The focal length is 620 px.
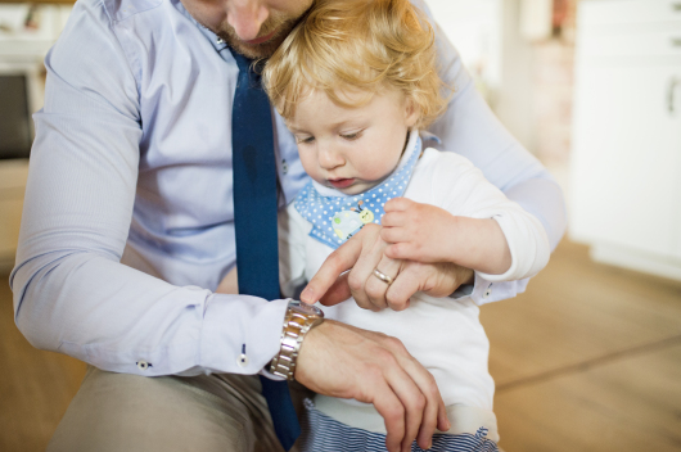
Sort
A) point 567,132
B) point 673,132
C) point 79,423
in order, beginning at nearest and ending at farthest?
point 79,423 → point 673,132 → point 567,132

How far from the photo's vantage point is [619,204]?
2787 millimetres

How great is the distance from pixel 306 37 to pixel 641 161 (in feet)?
7.27

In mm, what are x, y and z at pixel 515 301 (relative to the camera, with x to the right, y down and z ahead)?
(698, 299, 2459)

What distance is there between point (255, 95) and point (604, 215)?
2313mm

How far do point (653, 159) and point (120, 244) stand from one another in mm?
2412

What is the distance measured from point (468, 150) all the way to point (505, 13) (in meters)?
3.47

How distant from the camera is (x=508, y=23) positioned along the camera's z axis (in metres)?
4.32

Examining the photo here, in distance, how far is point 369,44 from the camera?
0.93 meters

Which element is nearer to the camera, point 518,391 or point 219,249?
point 219,249

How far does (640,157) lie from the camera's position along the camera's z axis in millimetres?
2677

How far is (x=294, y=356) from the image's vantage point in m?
0.78

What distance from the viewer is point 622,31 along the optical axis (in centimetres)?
270

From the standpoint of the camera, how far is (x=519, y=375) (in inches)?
73.7

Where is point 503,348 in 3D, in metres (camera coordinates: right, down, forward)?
(0.54, 0.41, 2.05)

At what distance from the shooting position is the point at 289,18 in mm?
910

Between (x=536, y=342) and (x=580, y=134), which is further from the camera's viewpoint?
(x=580, y=134)

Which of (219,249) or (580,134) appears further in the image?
(580,134)

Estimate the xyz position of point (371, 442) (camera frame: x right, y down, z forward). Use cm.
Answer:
(5, 32, 93)

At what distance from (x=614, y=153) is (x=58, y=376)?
2430mm

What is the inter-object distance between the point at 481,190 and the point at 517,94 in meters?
3.90

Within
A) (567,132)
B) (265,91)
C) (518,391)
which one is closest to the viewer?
(265,91)

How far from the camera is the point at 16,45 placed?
3012mm
